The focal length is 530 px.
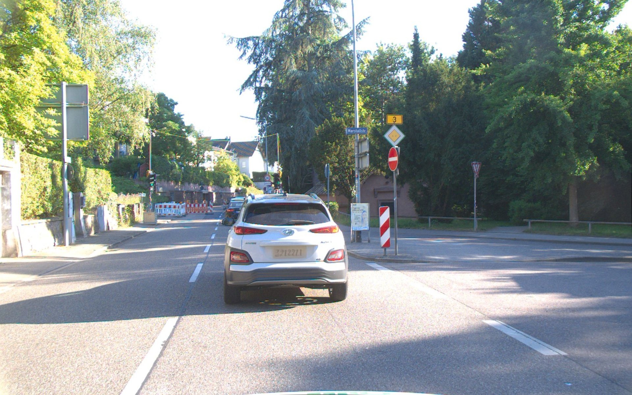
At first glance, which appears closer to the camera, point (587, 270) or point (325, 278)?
point (325, 278)

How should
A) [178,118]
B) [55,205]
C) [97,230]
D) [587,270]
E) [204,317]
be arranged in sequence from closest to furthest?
1. [204,317]
2. [587,270]
3. [55,205]
4. [97,230]
5. [178,118]

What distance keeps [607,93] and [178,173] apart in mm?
59379

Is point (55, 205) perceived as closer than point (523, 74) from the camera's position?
Yes

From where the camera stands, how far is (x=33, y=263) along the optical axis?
46.7ft

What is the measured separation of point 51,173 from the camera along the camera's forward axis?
1873 cm

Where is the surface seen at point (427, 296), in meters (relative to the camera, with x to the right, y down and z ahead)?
(1.66, 1.51, 8.27)

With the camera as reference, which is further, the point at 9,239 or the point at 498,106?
the point at 498,106

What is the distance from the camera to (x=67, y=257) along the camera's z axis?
16.1 m

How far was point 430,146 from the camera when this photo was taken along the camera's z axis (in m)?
27.7

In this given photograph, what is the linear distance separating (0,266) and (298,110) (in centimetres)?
4174

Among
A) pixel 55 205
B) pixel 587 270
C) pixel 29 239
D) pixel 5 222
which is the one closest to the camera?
pixel 587 270

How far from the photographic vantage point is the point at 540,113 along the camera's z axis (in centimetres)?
2443

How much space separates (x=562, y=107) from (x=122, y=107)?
65.9 feet

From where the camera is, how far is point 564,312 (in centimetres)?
727

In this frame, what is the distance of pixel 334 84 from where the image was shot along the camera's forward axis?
57.9m

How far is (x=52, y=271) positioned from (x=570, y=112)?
2334 cm

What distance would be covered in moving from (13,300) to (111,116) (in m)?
19.3

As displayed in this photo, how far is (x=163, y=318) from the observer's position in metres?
6.80

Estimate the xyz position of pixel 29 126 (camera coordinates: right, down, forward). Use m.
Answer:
(-9.57, -2.12, 17.43)

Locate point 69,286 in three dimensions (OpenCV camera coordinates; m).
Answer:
(-4.79, 1.67, 10.11)

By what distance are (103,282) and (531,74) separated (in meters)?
22.2

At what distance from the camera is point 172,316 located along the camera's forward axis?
276 inches
